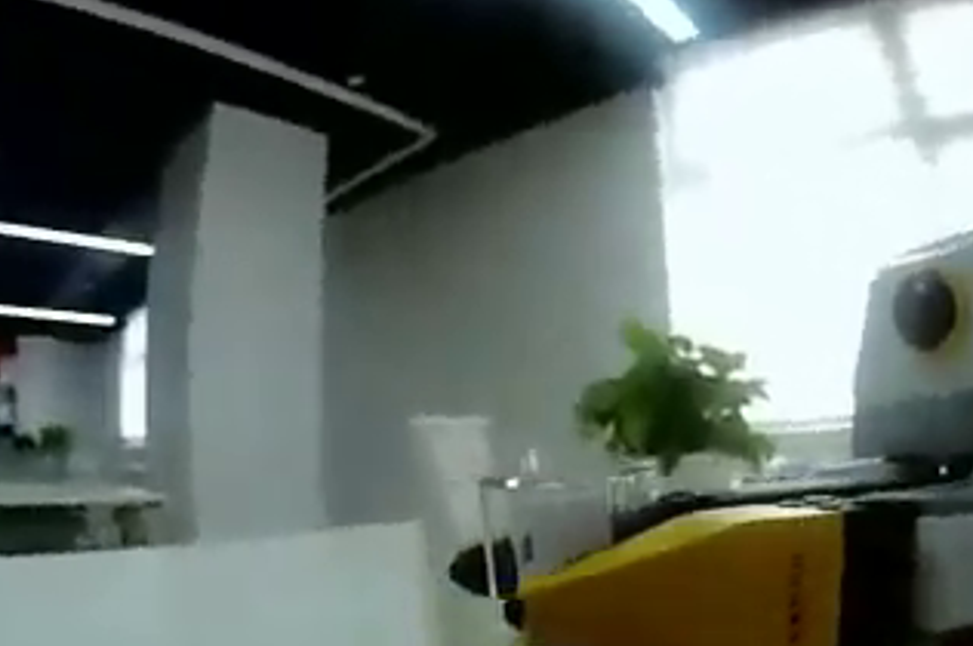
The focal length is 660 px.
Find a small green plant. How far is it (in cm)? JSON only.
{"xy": [678, 398], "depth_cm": 113.0}
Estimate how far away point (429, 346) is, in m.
3.400
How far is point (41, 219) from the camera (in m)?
3.282
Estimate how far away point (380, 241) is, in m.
3.697
